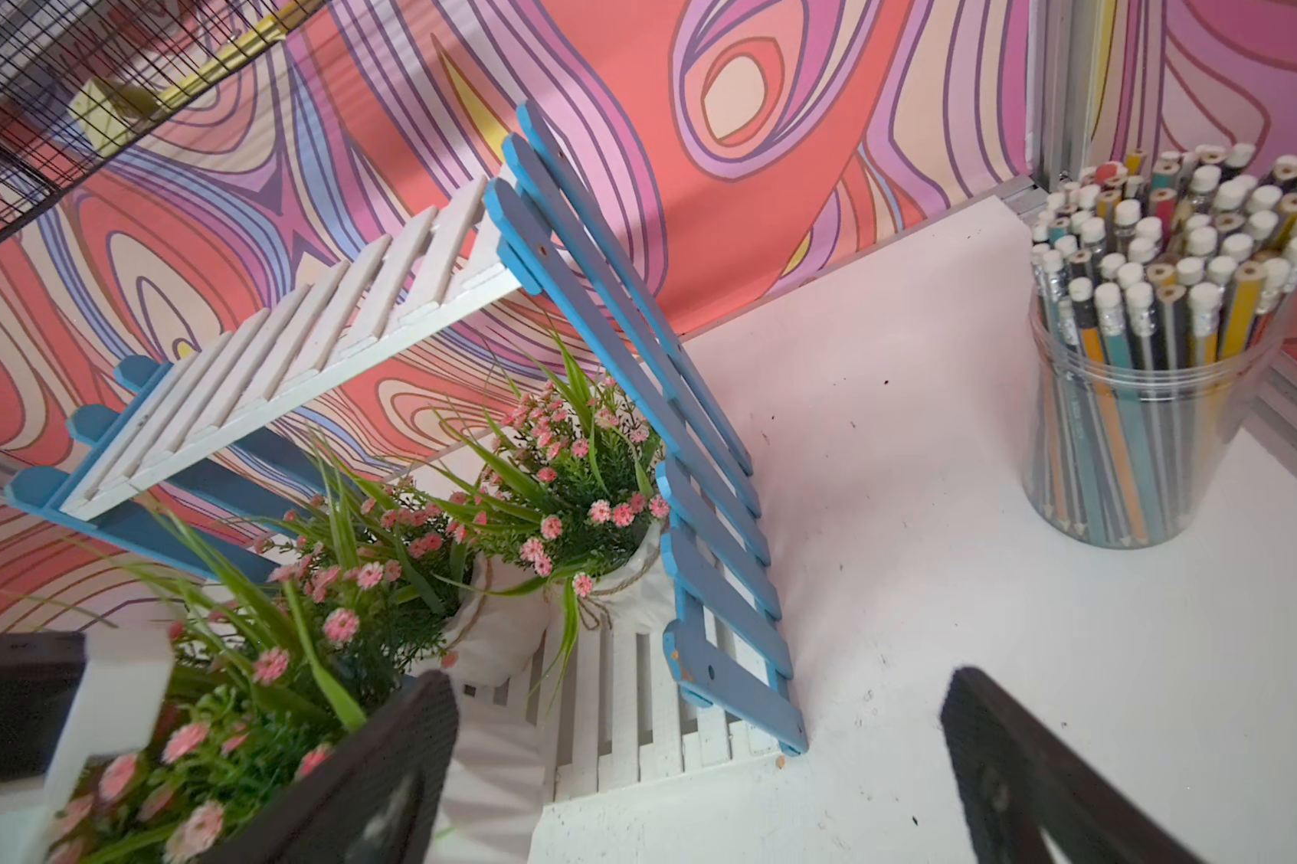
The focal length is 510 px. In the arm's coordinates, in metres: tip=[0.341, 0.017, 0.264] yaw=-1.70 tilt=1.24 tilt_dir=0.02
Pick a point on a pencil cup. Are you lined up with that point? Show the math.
Pencil cup: at (1149, 392)
Going straight down, the gripper lands at: (902, 841)
Error right in the image ~ 0.144 m
Error up in the image ~ 0.117 m
Image right, in the arm's axes = (cos(yaw), sin(yaw)) = (cos(-1.70), sin(-1.70)) = (-0.129, -0.992)
Image up, in the arm's axes = (-sin(yaw), cos(yaw)) = (0.992, -0.129)
Move = error right * image right + error up * image up = 0.144 * (-0.129, -0.992) + 0.117 * (0.992, -0.129) = (0.097, -0.158) m
Target = tip + move = (0.341, 0.017) + (0.097, -0.158) = (0.438, -0.141) m
Length of the move = sqrt(0.097**2 + (-0.158)**2) = 0.185 m
Lined up (within 0.02 m)? 0.185 >= 0.02, so no
